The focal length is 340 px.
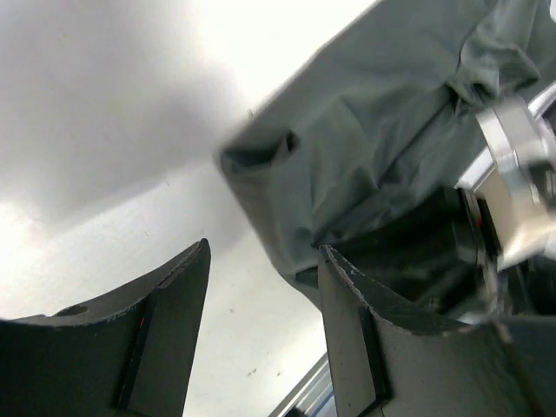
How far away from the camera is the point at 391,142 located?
28.7cm

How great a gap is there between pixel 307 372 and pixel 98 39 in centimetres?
35.1

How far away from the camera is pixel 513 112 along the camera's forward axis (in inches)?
6.80

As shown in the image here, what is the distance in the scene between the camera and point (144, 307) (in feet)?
0.261

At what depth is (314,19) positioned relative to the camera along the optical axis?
19.6 cm

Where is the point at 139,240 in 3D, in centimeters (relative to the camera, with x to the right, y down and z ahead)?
(-7.4, 1.6, 18.3)

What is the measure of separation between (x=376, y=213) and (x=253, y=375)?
0.183m

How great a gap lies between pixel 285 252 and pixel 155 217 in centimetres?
9.8

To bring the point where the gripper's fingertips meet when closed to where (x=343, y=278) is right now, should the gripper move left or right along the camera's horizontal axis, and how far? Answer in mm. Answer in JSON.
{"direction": "right", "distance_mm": 26}

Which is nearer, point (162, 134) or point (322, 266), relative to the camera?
point (322, 266)

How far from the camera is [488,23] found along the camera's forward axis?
310 mm

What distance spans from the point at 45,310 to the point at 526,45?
49.3 centimetres

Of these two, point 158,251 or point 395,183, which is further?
point 395,183

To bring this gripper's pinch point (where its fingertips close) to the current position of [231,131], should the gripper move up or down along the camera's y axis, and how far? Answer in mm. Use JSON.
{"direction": "up", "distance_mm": 62}

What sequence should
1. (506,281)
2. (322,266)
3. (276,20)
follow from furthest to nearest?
(506,281) → (276,20) → (322,266)

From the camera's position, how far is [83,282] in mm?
172

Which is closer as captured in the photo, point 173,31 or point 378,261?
point 173,31

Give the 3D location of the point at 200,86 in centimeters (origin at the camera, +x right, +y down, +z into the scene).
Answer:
(-3.8, -6.3, 17.0)

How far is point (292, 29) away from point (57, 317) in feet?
0.597

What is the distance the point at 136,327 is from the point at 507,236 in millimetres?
192

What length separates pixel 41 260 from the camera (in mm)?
155

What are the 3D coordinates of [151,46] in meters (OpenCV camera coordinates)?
(-0.055, -0.073, 0.149)

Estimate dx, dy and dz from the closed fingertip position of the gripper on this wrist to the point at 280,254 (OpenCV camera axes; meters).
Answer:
(0.008, 0.014, 0.097)

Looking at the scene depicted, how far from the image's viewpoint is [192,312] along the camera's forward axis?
12.1 cm

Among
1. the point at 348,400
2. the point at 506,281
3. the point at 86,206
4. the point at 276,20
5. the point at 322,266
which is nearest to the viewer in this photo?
the point at 348,400

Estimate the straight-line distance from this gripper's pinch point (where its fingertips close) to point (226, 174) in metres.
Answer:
0.068

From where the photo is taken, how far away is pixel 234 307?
0.252 meters
